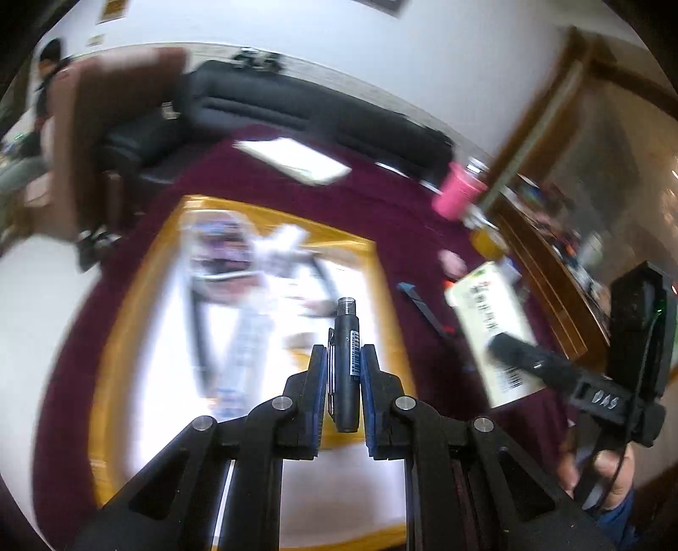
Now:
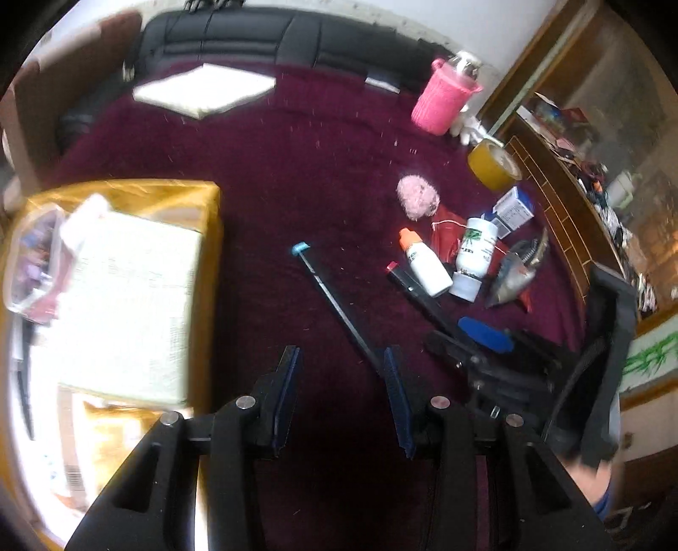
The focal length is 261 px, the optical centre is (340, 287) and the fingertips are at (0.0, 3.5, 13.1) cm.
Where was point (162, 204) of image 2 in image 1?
[331, 243]
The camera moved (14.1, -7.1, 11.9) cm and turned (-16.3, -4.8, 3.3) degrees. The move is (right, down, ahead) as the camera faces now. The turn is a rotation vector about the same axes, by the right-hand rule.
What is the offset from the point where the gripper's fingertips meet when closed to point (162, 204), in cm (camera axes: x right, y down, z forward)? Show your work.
In image 1: (331, 243)
Lens distortion: too large to triangulate
Depth ≈ 15.5 cm
Right of the camera ≈ -13.4 cm
Down from the camera ≈ -6.2 cm
Offset = (right, down, depth) - fingertips = (-13.4, -6.2, 15.5) - (0.0, 3.5, 13.1) = (-13.4, -9.7, 2.4) cm
Would the fingertips close on that exact spot? no
